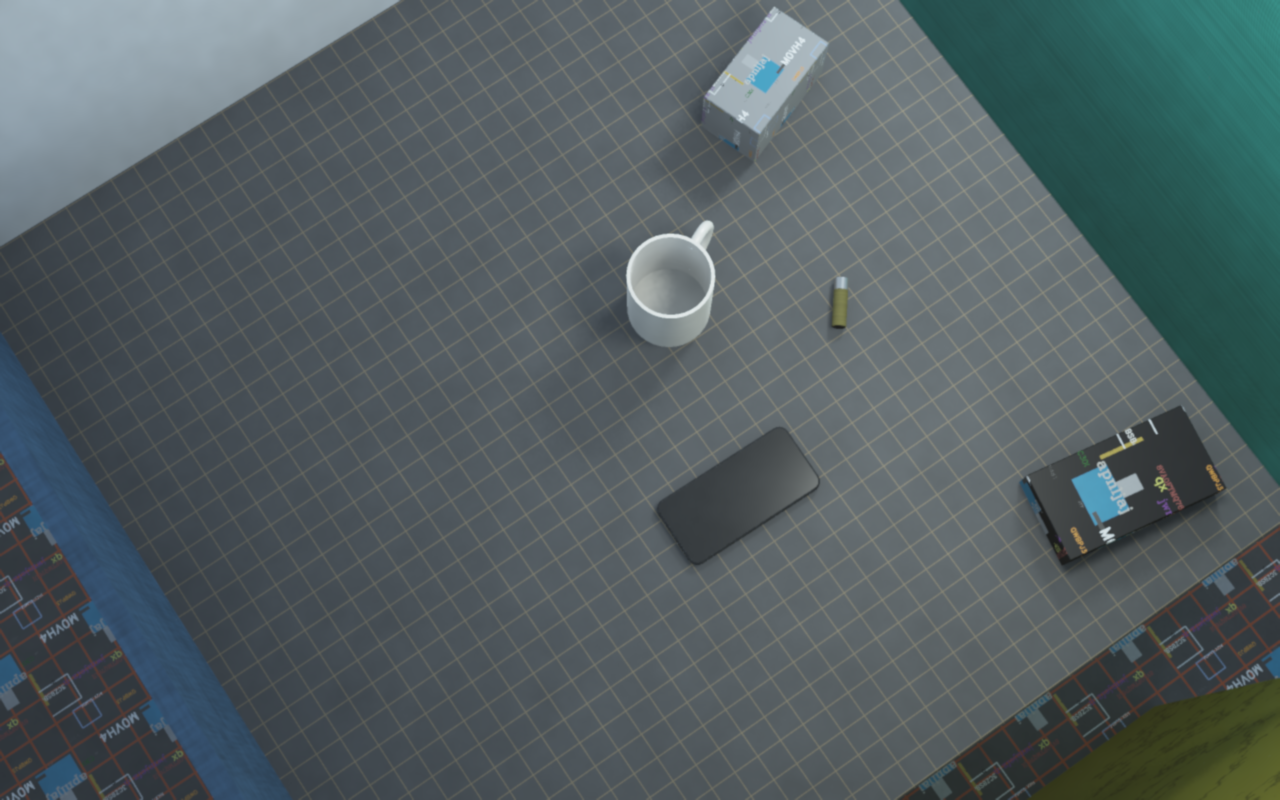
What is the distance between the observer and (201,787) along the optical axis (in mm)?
2490

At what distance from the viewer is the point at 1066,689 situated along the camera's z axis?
252.5 centimetres

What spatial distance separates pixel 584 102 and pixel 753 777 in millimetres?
692

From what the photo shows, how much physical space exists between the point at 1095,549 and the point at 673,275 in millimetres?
485

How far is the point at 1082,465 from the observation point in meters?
1.675

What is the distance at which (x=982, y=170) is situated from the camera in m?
1.781

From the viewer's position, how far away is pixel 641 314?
1.663 metres

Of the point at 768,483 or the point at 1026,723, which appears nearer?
the point at 768,483

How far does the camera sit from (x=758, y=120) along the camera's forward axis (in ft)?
5.622

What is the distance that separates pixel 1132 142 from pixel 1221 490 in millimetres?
570

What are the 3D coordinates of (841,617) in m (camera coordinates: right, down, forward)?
(0.191, 0.206, 1.675)

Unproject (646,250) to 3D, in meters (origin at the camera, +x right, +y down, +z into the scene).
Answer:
(0.006, -0.142, 1.672)

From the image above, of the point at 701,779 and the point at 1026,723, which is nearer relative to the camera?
the point at 701,779

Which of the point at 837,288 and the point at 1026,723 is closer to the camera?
the point at 837,288

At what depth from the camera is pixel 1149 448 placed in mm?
1679

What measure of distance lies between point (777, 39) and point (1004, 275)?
0.324 m

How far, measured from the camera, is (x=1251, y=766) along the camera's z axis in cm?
165.6
